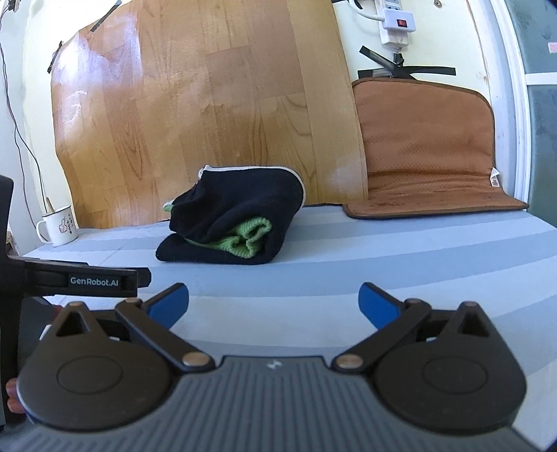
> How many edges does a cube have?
A cube has twelve edges.
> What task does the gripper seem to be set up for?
Handling the folded dark cloth
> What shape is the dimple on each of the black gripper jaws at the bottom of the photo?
Each dimple is a rounded oval.
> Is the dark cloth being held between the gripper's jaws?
No, it isn't
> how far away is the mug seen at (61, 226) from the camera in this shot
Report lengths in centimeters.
49.2 cm
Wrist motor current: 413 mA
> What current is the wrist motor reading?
413 mA
